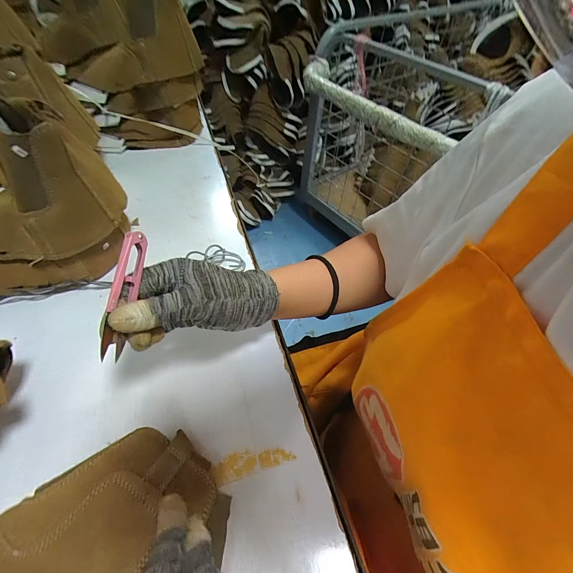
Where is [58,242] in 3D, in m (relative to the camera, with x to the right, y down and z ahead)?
(-0.250, -0.048, 0.328)

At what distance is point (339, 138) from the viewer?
154.5cm

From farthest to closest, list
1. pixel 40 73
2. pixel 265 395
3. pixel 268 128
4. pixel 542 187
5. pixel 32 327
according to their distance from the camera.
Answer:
pixel 268 128
pixel 40 73
pixel 32 327
pixel 265 395
pixel 542 187

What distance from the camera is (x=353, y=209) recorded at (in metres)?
1.411

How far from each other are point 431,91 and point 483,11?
124.9cm

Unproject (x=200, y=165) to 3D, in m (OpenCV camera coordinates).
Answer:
(-0.162, -0.227, 0.559)

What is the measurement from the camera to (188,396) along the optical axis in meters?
0.298

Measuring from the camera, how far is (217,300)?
0.809ft

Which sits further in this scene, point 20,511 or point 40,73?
point 40,73

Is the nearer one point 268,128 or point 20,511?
point 20,511

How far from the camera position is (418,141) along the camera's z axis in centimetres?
81.7

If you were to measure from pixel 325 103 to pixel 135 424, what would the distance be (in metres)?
1.266

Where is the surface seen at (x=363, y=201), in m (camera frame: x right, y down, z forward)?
(0.356, -0.393, 1.386)

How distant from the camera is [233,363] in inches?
12.60

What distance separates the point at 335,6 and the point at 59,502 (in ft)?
6.173

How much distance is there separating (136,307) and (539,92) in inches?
12.02

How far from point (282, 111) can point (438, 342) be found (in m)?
1.627

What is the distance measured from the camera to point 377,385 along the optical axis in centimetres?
26.6

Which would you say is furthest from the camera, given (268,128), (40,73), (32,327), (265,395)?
(268,128)

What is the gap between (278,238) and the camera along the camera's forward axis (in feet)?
5.306

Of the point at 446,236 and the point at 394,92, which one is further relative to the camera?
the point at 394,92

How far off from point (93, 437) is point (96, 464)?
0.186 ft

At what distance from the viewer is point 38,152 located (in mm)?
279
